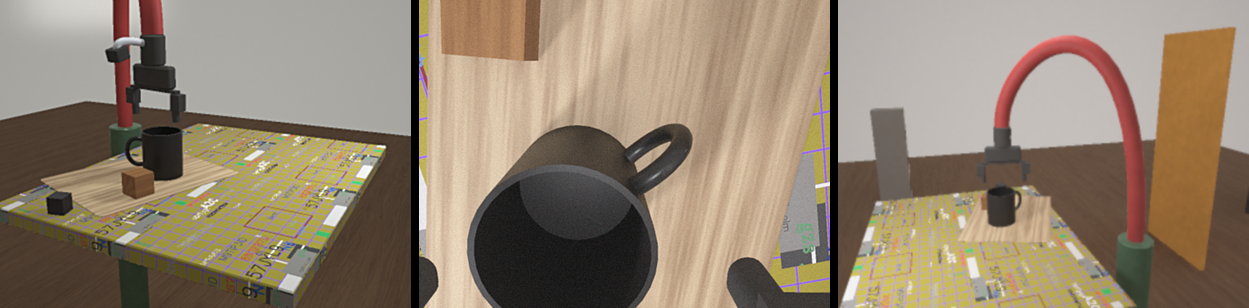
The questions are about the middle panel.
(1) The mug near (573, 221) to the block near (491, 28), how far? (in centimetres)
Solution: 13.4 cm
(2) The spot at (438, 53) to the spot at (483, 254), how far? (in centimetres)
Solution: 13.3 cm
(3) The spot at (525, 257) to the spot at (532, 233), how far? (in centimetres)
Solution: 2.8 cm
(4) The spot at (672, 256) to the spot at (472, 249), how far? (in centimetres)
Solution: 15.3 cm
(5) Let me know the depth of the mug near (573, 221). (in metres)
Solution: 0.250 m
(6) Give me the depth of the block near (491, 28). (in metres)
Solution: 0.181 m
